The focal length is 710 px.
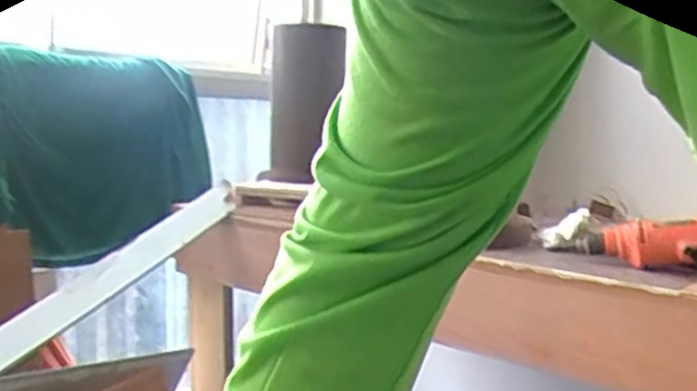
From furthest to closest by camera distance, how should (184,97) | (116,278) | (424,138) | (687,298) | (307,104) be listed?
1. (184,97)
2. (307,104)
3. (116,278)
4. (687,298)
5. (424,138)

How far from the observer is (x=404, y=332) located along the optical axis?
1.198 feet

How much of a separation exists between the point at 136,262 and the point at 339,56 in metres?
0.661

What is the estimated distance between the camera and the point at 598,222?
3.422 ft

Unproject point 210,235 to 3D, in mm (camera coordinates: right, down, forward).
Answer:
(-281, 81, 1437)

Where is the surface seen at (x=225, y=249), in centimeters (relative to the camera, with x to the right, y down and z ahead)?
(-25.2, 11.0, 145.6)

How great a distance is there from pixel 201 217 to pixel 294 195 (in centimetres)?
22.9

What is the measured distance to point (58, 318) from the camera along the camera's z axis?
1206 millimetres

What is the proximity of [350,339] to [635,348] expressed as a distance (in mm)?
633

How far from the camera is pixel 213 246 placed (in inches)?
57.06

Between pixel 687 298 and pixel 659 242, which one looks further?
pixel 659 242

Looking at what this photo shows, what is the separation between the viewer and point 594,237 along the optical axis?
1027mm

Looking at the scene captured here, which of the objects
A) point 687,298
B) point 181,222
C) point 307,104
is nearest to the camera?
point 687,298

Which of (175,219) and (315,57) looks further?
(315,57)

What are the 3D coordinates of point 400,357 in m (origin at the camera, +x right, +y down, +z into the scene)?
(0.027, 0.084, 0.368)

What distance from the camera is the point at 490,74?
31.6cm

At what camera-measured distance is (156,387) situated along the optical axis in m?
1.468

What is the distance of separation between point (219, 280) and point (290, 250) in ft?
3.748

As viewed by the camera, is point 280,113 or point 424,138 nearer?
point 424,138

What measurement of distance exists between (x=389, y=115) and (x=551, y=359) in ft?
2.543

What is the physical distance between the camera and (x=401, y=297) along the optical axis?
359 mm

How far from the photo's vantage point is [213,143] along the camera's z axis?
1.815 meters
